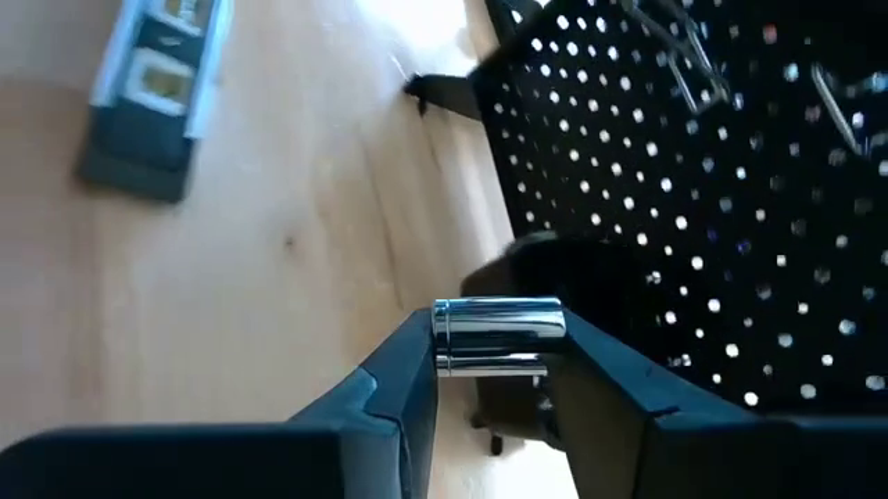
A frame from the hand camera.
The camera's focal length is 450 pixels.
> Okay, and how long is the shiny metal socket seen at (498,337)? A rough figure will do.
around 3 cm
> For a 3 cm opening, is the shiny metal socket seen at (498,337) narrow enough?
yes
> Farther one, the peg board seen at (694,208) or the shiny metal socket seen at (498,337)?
the peg board
